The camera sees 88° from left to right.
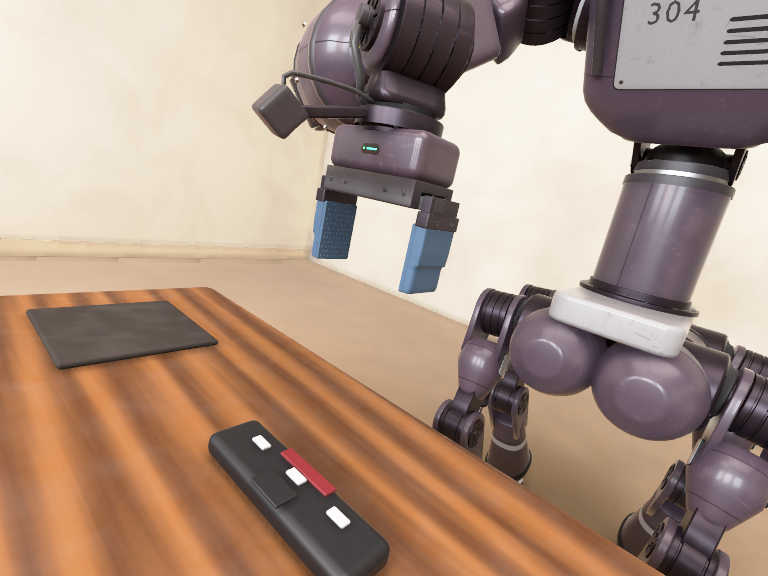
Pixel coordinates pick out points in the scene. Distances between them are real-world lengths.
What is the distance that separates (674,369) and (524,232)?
1.801 metres

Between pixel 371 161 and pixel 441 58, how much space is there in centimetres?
8.6

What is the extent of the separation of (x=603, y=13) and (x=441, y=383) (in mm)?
1325

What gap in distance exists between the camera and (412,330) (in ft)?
7.219

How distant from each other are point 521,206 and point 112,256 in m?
2.427

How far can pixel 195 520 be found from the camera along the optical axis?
28.5 centimetres

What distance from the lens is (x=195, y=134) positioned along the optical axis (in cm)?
251.4

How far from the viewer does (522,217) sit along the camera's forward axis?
2261 millimetres

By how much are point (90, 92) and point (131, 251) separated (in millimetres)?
877

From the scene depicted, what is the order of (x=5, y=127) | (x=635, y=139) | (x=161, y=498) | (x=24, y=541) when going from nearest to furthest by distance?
1. (x=24, y=541)
2. (x=161, y=498)
3. (x=635, y=139)
4. (x=5, y=127)

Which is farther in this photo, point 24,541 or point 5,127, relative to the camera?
point 5,127

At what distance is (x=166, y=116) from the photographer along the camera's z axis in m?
2.365

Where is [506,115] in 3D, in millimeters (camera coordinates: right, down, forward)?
(710, -1000, 2295)

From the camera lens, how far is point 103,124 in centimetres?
215.5

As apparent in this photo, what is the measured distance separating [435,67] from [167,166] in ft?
8.642

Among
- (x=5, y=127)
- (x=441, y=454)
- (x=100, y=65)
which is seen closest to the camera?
(x=441, y=454)

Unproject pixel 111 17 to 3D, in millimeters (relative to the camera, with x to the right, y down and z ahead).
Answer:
(-1409, -1398, 2047)

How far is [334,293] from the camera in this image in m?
2.609

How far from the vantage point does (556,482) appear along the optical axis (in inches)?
44.90

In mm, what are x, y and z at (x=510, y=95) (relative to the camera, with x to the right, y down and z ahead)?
(727, -1106, 2274)

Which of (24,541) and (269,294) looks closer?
(24,541)

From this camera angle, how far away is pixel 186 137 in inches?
97.67

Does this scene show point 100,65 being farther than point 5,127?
Yes
